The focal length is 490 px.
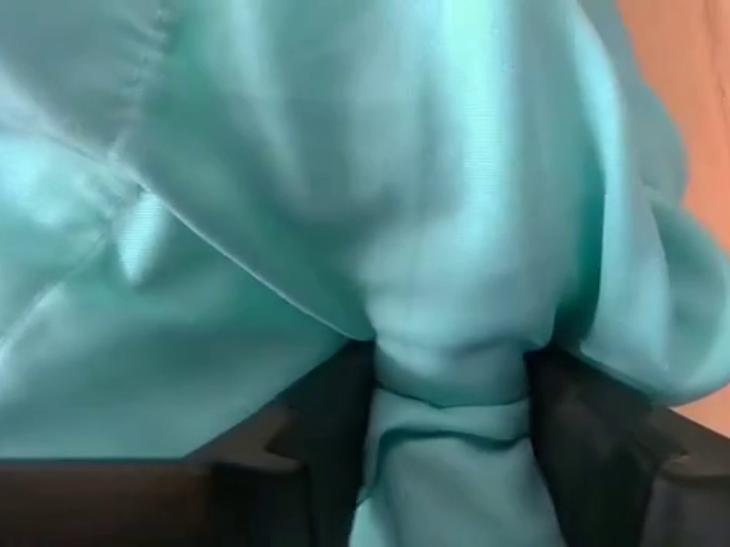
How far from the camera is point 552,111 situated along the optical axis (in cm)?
8.6

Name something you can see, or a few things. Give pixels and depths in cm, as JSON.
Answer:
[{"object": "teal garment", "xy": [449, 386], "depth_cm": 9.2}]

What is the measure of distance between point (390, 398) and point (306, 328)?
0.023 m

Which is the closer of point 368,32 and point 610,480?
point 610,480

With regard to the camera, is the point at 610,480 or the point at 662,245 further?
the point at 662,245

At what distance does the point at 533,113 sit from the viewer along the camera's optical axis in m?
0.083

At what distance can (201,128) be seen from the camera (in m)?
0.100

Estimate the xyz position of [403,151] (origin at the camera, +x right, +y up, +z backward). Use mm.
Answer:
(7, 23, -91)

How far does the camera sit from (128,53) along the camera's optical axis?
0.102 meters

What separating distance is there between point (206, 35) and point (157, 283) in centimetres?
5.0

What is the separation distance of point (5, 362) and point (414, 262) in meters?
0.083

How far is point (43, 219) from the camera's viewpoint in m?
0.107

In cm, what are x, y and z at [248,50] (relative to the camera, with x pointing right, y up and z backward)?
(-2.2, 4.2, -9.6)

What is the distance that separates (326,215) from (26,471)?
0.069 meters

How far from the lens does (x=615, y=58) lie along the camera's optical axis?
0.090 meters

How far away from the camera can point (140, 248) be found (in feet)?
0.329

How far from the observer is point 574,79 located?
0.088 m
